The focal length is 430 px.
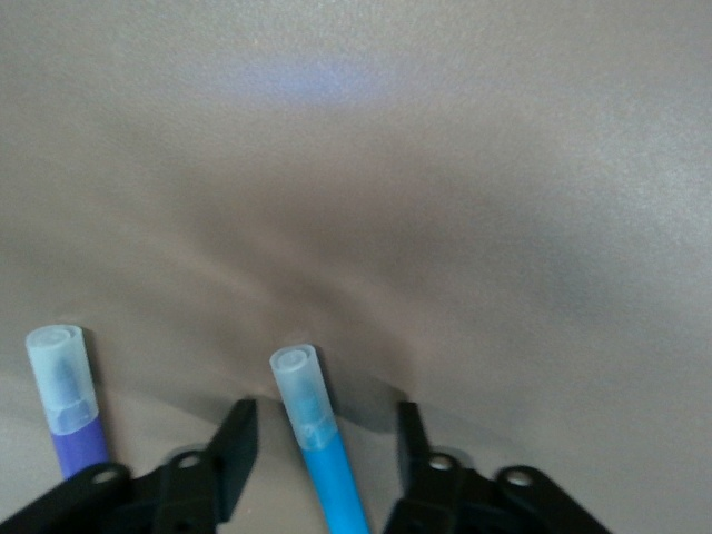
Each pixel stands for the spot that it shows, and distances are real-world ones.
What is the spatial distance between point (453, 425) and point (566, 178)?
0.312 ft

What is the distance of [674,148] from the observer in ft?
0.39

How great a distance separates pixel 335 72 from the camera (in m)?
0.11

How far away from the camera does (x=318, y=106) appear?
0.12 meters

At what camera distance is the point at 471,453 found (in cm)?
16.5

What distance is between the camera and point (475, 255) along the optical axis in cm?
13.3

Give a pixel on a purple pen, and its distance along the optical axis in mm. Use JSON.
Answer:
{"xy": [69, 402], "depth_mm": 146}

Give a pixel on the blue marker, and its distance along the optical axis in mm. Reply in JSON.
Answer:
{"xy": [320, 445], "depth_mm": 151}

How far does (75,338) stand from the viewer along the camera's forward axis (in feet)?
0.47

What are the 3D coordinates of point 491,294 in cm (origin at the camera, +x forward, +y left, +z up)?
(13.9, -4.3, -0.8)

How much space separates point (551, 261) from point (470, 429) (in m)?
0.07

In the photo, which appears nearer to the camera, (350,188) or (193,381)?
(350,188)

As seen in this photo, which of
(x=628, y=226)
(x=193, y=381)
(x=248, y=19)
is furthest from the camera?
(x=193, y=381)

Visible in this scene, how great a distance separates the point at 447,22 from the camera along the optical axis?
109 mm

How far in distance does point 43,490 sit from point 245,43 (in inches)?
7.53

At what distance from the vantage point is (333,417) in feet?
0.51

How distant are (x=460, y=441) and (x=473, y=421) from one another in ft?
0.04

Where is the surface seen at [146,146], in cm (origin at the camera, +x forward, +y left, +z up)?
(12.2, 6.0, 3.5)

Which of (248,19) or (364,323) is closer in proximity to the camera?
(248,19)
